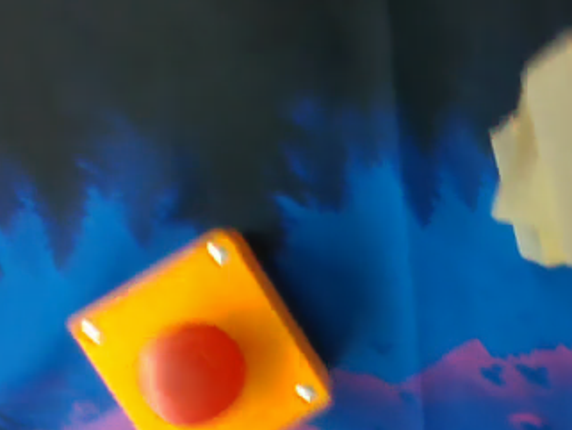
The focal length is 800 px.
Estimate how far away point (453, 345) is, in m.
0.386
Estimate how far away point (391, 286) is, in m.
0.381
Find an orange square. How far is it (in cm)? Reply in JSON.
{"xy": [209, 286], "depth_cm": 31.6}
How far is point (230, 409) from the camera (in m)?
0.304
